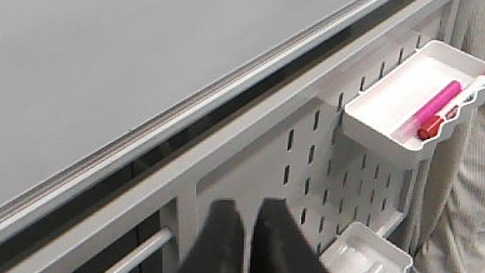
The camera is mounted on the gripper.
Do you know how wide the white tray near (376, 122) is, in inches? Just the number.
3.7

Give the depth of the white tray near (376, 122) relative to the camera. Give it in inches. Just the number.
24.5

